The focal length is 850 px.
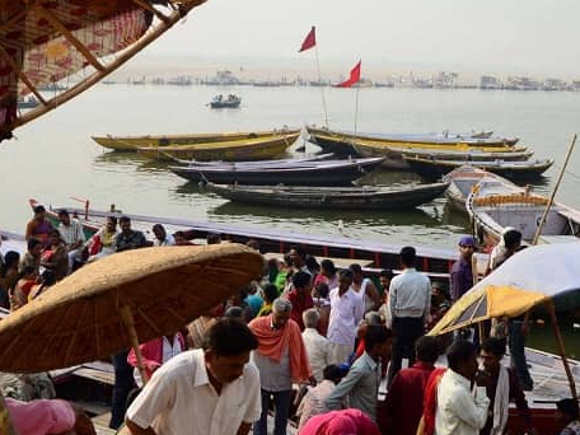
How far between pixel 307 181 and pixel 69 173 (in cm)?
1434

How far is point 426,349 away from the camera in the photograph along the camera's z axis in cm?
566

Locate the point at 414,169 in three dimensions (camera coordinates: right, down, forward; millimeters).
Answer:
(5165, -1970, 35346)

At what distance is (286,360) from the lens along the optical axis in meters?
6.84

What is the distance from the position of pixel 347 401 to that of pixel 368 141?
107ft

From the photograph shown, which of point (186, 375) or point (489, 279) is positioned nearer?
point (186, 375)

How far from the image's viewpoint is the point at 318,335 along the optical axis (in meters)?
7.64

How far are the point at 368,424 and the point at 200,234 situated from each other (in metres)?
10.2

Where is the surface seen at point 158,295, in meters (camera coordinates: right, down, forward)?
(-0.62, 0.37, 3.98)

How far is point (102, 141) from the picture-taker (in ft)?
141

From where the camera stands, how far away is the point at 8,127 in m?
3.30

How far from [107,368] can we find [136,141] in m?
33.4

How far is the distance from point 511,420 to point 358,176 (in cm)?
2423

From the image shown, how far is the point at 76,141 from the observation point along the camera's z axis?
57.6 metres

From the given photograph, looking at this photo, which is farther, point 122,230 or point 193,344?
point 122,230

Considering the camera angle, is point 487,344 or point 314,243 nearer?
point 487,344

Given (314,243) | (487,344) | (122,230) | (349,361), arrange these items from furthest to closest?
1. (314,243)
2. (122,230)
3. (349,361)
4. (487,344)

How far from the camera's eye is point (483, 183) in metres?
25.7

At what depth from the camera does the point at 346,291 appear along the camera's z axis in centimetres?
886

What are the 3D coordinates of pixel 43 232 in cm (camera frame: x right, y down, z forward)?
(-422, 26, 1447)

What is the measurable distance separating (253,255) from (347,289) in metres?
5.23

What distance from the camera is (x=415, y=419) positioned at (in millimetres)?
5674

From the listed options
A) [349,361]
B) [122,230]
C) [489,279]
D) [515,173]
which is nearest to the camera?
[489,279]
